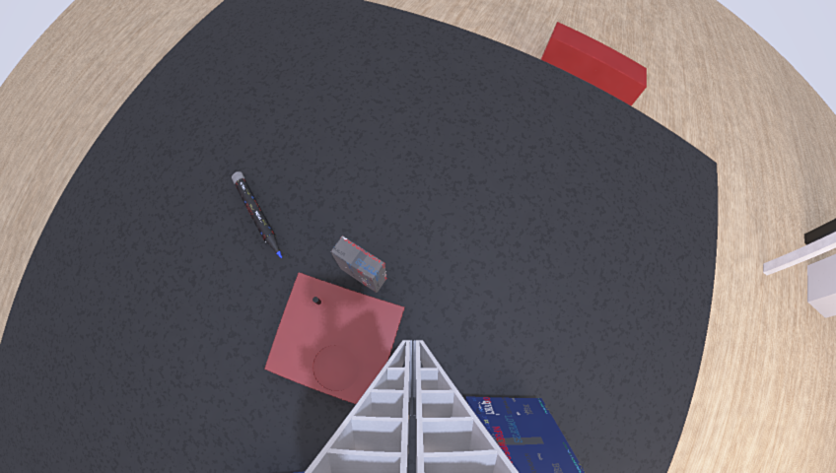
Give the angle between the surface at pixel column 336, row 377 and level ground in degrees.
0
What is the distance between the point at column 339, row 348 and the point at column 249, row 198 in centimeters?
23.3
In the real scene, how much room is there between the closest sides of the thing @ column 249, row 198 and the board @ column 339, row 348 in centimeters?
3.2
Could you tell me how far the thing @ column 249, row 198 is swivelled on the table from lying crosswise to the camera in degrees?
54
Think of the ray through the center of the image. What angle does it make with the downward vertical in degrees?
20
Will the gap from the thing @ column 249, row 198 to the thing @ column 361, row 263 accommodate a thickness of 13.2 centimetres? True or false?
false
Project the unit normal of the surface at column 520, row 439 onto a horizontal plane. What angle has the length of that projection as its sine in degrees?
63
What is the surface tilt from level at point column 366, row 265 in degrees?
0
